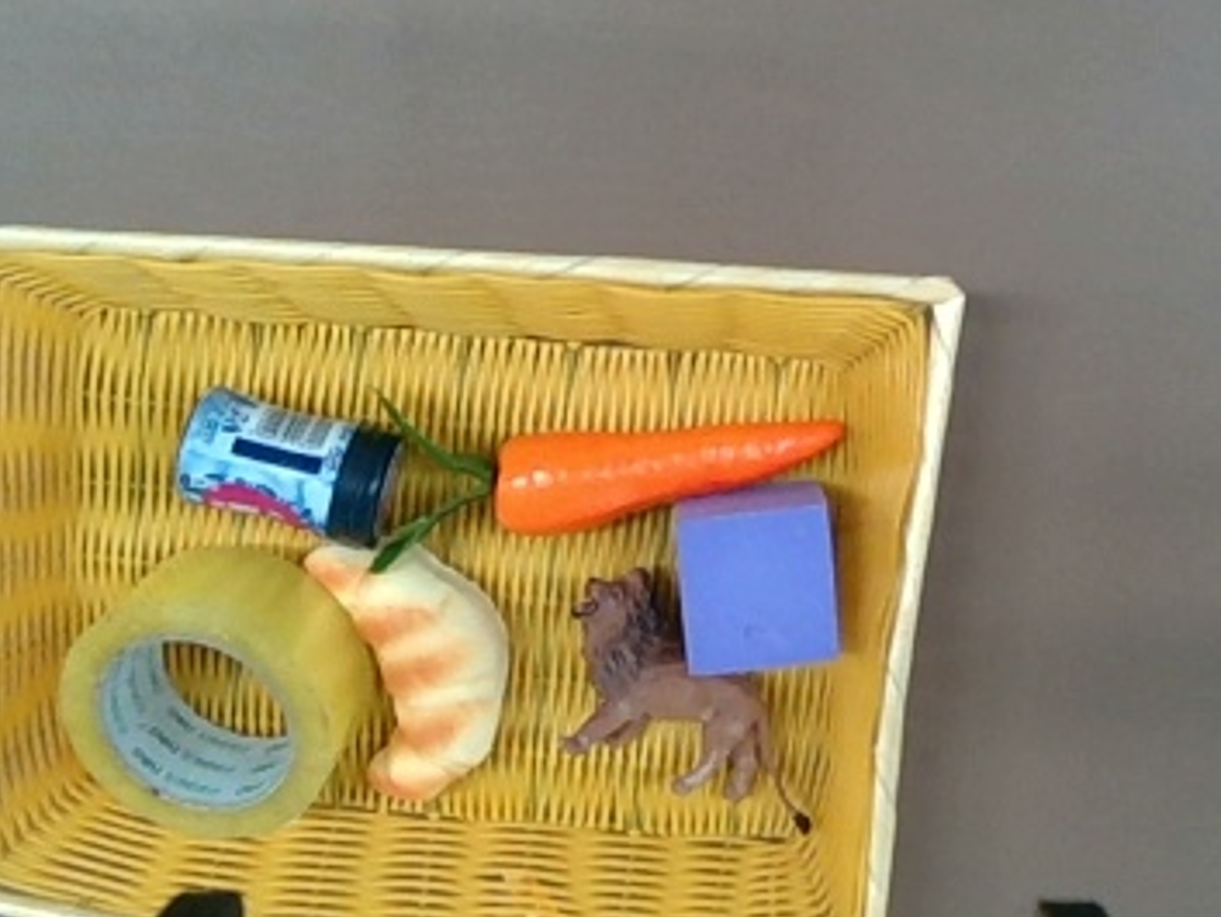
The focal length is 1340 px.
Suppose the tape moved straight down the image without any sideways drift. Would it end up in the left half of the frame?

Yes

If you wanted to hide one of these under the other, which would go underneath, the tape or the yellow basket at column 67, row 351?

The tape

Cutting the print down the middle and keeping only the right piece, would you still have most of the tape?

No

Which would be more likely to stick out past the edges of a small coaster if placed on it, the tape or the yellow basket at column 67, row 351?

The yellow basket

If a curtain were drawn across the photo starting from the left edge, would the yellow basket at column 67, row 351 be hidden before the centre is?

Yes

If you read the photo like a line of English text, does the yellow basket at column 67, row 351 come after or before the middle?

Before

